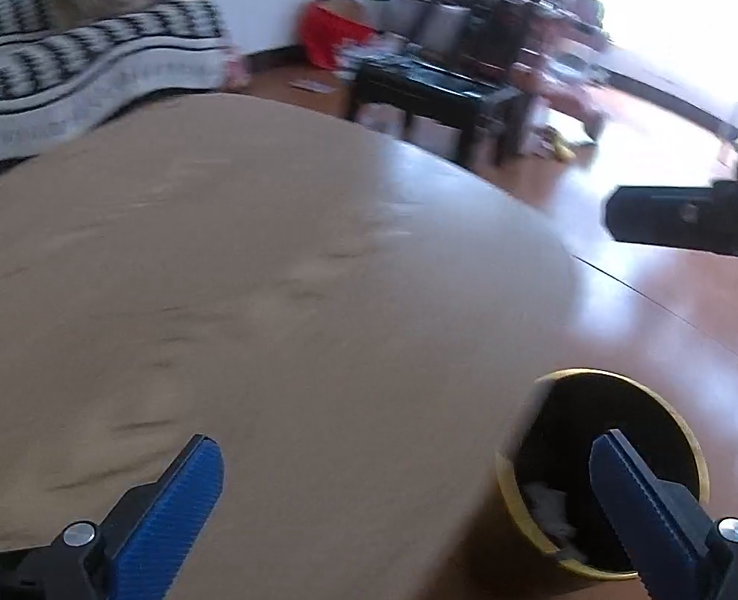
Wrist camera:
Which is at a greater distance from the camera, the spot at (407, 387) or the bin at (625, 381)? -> The bin at (625, 381)
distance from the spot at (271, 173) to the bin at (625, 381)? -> 0.435 m
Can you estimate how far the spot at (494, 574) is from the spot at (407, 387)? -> 0.403 m
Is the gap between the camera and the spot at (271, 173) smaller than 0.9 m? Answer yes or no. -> Yes
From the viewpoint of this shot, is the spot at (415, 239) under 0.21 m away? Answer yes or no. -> No
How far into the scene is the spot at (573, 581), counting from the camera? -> 0.338 m
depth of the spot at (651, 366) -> 0.828 m
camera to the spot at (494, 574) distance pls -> 0.473 m
